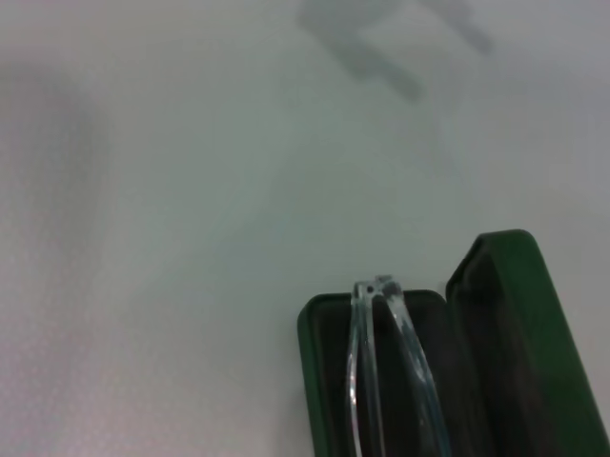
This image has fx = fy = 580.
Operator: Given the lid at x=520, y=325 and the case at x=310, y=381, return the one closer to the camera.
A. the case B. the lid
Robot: B
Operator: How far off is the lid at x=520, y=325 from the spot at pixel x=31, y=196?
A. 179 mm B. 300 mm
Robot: A
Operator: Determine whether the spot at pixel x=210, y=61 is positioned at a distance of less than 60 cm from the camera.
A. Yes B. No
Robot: A
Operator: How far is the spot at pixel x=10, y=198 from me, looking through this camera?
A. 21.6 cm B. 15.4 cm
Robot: A
